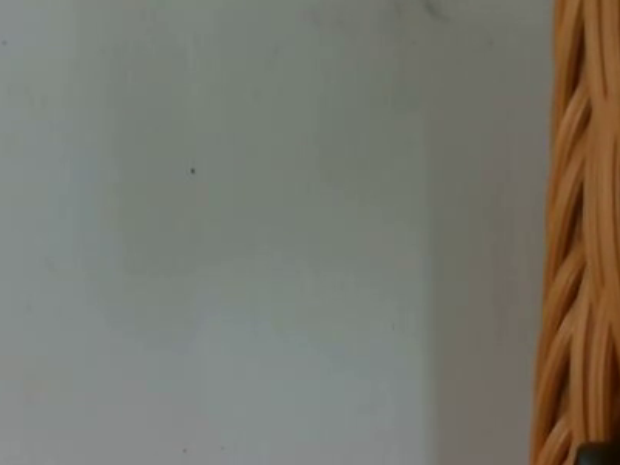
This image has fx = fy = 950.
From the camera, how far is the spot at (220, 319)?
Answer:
Approx. 223 mm
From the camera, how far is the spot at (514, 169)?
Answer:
Approx. 252 mm
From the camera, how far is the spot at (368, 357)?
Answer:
Approx. 240 mm
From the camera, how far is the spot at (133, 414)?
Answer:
Approx. 215 mm
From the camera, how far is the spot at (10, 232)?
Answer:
Approx. 201 mm
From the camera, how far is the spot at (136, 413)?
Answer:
Approx. 215 mm
